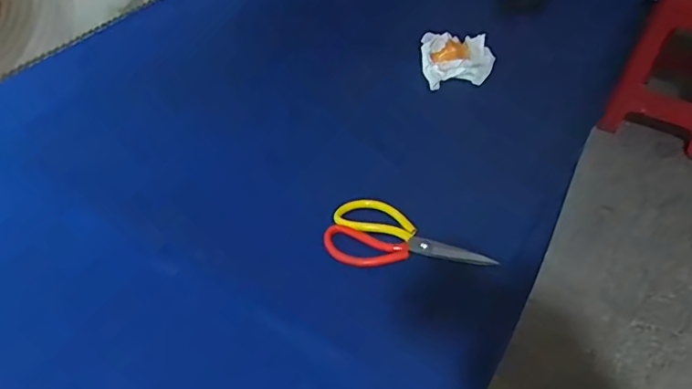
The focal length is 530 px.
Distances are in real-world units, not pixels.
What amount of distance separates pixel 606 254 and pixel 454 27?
2.493 ft

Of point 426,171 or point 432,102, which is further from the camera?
point 426,171

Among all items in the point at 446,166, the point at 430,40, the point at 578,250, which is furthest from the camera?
the point at 578,250

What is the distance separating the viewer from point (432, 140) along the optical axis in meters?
1.103

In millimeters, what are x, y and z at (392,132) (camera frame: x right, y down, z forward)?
(98, -132, 1128)

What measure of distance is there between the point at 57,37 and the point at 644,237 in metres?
2.029

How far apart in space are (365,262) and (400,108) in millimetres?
487

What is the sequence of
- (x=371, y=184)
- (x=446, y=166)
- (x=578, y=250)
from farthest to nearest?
1. (x=578, y=250)
2. (x=371, y=184)
3. (x=446, y=166)

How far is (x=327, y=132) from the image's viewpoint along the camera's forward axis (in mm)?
1217

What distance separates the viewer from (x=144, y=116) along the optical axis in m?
0.912

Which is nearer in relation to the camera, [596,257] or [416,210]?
[416,210]

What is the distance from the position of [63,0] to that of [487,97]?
65.46 inches

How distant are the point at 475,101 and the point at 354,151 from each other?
336 millimetres

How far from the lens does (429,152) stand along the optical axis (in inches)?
45.02

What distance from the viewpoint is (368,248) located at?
659 millimetres

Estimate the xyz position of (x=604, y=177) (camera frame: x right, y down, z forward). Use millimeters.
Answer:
(762, -50, 1555)

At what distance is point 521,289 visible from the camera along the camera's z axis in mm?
706

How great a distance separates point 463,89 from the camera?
947 millimetres

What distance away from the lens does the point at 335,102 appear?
1.138m

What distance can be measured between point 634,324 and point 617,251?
0.666ft

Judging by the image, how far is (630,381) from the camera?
50.18 inches

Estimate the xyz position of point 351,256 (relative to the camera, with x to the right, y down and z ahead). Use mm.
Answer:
(7, 76, 653)

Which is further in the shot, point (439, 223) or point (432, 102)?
point (439, 223)
